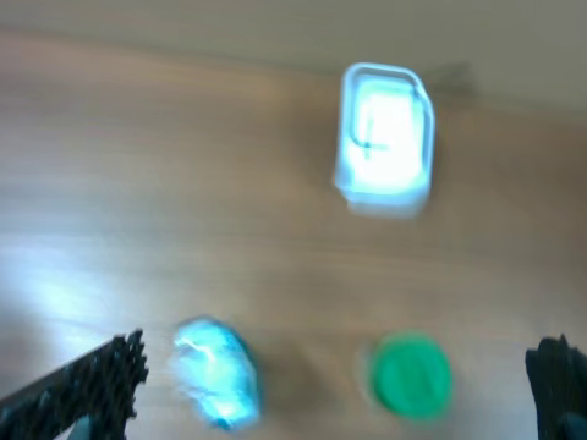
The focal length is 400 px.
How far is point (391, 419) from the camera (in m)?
0.388
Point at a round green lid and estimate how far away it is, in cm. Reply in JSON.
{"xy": [410, 364], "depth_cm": 32.8}
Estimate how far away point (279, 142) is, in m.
0.487
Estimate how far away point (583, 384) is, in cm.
7.5
